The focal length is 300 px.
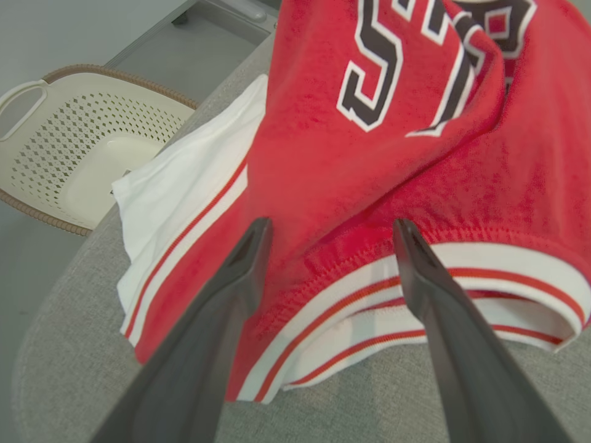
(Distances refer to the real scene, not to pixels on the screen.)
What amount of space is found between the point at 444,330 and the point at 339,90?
9.5 centimetres

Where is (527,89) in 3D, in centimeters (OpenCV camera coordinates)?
(7.4, -4.2, 8.7)

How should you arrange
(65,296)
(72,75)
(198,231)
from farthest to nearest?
(72,75) → (65,296) → (198,231)

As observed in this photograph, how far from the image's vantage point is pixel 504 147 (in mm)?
88

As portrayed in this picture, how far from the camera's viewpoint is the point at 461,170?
0.307 ft

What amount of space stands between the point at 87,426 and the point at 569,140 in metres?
0.25

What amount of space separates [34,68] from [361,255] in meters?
0.60

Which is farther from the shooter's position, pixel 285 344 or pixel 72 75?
pixel 72 75

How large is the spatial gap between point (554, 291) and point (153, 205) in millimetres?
210

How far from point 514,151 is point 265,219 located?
0.08m

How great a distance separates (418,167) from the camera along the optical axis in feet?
0.32

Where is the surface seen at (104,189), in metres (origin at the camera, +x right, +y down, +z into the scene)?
(-0.318, -0.054, 0.528)

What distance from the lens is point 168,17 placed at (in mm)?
629

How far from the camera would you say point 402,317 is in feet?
0.45

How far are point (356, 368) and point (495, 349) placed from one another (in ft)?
0.37

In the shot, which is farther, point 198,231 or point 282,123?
point 198,231

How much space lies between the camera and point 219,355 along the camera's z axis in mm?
69

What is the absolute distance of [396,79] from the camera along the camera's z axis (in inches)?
4.27

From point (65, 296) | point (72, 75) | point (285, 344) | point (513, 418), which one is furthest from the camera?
point (72, 75)

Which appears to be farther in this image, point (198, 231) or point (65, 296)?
point (65, 296)

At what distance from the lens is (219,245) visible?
141 mm

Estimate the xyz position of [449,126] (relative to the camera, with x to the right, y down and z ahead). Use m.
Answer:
(0.049, -0.030, 0.091)

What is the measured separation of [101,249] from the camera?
0.20 meters
